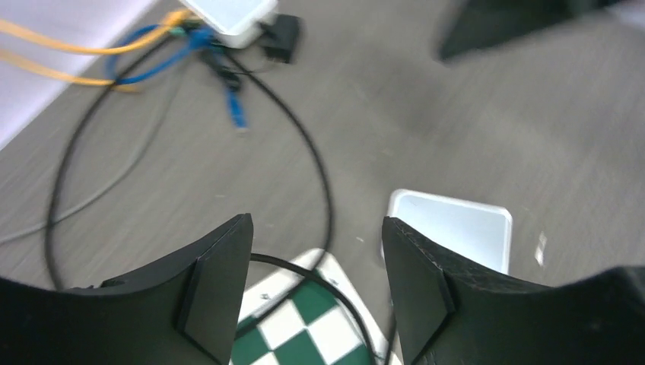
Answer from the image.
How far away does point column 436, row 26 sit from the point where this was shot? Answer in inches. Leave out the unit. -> 14.9
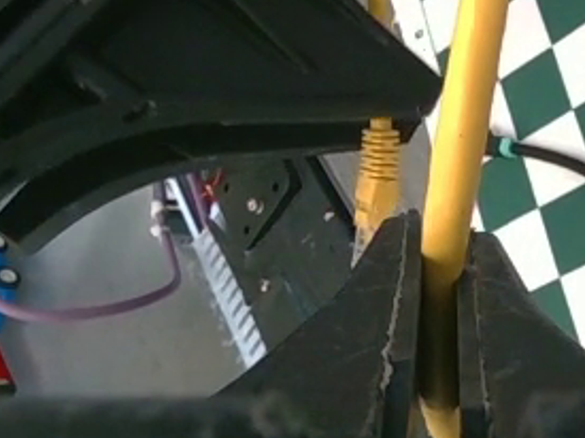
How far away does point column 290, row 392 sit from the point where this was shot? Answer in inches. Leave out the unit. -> 3.2
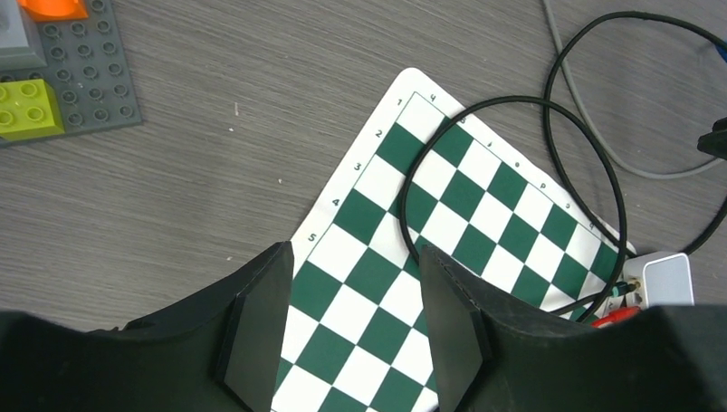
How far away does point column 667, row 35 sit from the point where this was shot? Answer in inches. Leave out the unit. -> 19.2
